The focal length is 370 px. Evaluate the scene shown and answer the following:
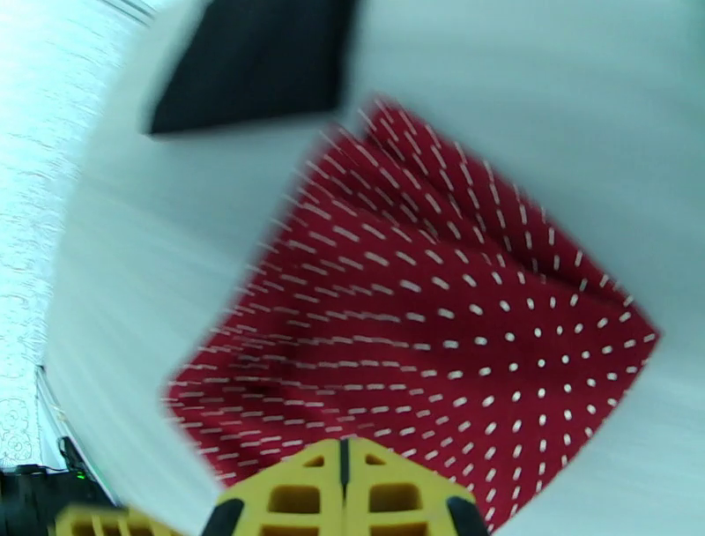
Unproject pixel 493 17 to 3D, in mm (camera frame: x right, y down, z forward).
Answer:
(97, -170, 187)

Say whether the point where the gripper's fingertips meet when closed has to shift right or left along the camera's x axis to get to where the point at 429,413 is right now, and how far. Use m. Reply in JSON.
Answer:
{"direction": "right", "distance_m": 0.038}

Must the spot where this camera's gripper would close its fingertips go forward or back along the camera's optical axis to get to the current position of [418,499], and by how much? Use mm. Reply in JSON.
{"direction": "back", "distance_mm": 26}

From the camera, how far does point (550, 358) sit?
14.8 cm

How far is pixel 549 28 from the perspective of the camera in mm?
168

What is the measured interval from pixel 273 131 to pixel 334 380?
178mm

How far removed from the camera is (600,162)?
15.3 centimetres

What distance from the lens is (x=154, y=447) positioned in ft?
0.945

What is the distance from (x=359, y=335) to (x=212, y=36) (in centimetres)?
29.8

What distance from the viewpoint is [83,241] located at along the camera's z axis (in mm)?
409

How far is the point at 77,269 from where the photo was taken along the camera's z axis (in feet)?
1.351

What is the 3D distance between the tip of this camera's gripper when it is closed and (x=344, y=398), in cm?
10.5

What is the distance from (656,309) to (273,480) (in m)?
0.183

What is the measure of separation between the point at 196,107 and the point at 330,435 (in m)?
0.269

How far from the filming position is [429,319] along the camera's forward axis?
176 millimetres

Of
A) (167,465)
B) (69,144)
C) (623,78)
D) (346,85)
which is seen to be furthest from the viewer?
(69,144)

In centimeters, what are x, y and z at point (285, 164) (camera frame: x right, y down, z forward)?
(-4.3, -7.4, 24.6)

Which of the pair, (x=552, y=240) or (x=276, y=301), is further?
(x=276, y=301)

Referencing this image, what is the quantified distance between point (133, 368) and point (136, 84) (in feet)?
1.261

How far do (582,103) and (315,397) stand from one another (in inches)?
8.92

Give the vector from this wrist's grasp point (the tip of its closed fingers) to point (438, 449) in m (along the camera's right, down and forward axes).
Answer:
(0.043, 0.039, 0.076)

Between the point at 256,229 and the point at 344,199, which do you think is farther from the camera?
the point at 256,229

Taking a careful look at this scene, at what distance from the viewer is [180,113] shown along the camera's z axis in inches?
11.14

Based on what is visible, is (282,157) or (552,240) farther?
(282,157)

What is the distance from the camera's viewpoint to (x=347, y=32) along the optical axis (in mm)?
229

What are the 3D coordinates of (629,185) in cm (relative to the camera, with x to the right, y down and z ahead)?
(14.7, -4.5, 14.4)

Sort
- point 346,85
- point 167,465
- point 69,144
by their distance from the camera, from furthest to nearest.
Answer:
point 69,144 → point 167,465 → point 346,85
